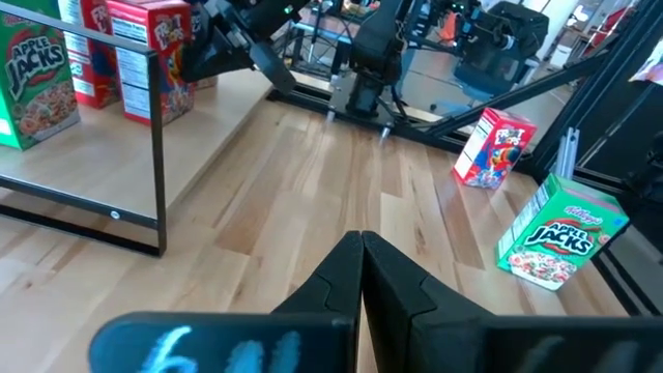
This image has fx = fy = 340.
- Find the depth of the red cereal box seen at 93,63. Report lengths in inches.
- About 13.6 in from the camera.
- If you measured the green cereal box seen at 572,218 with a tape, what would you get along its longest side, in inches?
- It measures roughly 5.0 in.
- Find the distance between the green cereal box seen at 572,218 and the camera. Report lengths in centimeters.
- Approximately 34.8 cm.
